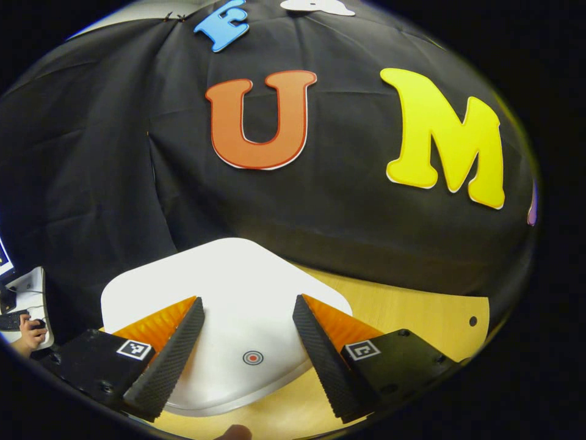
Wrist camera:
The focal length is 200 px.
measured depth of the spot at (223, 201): 51 cm
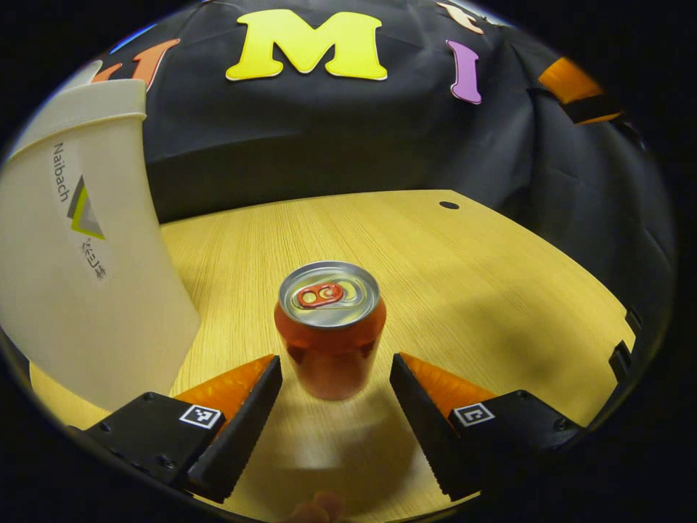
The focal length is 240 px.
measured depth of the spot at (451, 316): 24 cm
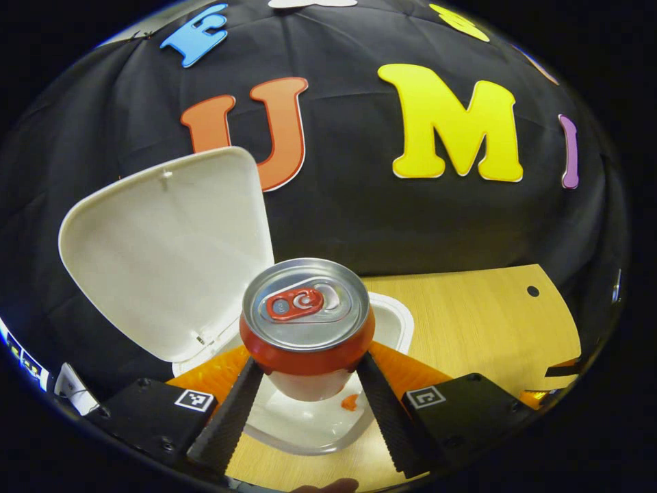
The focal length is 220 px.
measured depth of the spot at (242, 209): 20 cm
